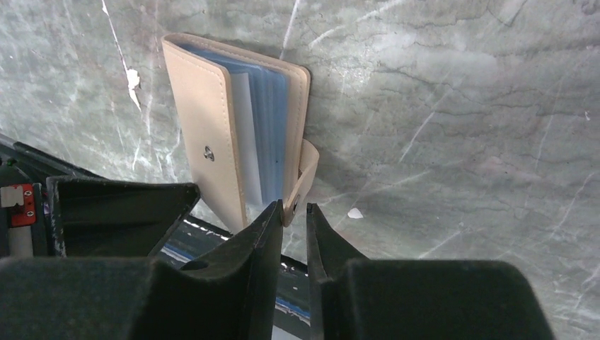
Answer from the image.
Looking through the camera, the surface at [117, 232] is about 16.2 cm away.
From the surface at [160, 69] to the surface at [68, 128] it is 17.4 cm.
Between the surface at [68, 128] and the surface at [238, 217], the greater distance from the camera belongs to the surface at [68, 128].
